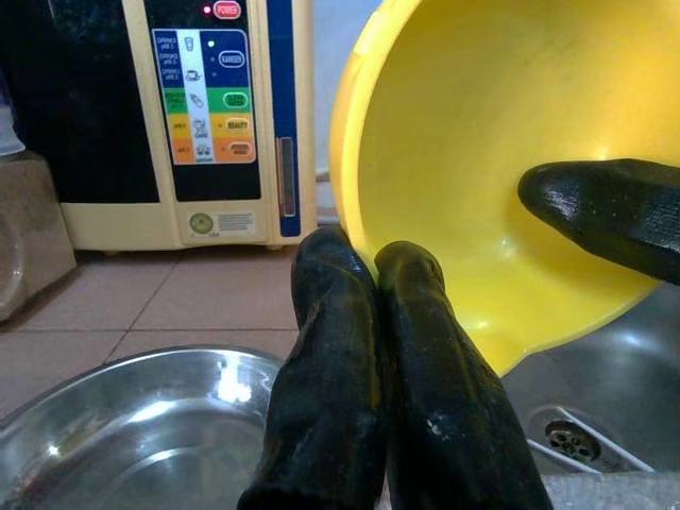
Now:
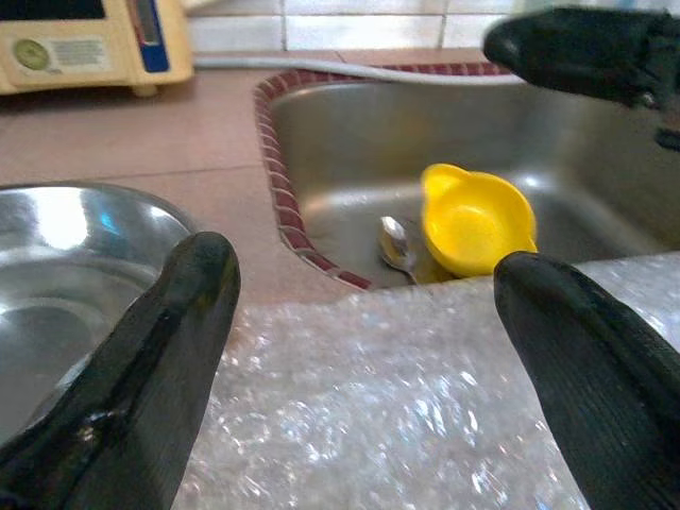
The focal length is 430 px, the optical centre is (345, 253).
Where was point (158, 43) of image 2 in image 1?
[295, 215]
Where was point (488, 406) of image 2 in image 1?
out of view
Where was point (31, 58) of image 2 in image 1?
[200, 226]
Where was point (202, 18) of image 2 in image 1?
[324, 183]
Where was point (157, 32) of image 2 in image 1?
[296, 208]
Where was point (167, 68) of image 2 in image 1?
[298, 234]
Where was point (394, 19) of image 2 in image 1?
hidden
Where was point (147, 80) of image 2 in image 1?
[281, 241]
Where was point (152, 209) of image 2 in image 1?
hidden
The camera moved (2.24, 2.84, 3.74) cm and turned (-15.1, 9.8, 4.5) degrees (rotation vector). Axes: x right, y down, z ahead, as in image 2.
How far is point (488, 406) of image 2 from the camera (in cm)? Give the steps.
Same point in image 1: out of view, so can't triangulate
Depth by eye ≈ 11.4 cm
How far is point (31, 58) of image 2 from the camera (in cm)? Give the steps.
Same point in image 1: (200, 226)
Lens distortion: small
Without the rotation = (200, 226) rotated by (15.1, -9.8, -4.5) degrees = (95, 117)
Parallax in x = 95 - 31 = 64 px
Pixels from centre = 95 - 345 = -250 px
Depth = (focal length · move right - pixels from centre · move ahead) / parallax = (430 · 2.24 - (-250) · 3.74) / 64 = (963.2 - (-935)) / 64 = 1898.2 / 64 = 29.7 cm
